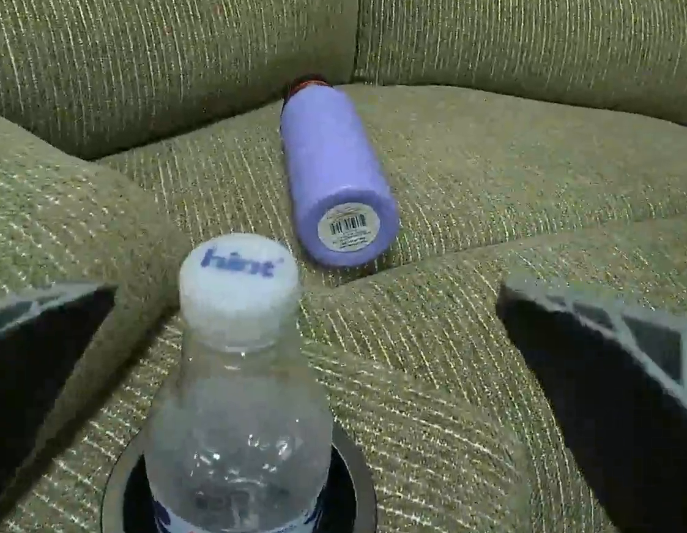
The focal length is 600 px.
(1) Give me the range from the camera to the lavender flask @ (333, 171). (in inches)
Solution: 16.9
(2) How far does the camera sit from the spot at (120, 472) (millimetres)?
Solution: 253
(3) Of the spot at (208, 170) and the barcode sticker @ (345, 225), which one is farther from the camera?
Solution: spot at (208, 170)
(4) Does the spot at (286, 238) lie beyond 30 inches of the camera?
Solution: No.
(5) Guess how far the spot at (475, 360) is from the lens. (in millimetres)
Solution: 404
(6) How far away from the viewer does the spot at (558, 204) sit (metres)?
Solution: 0.554
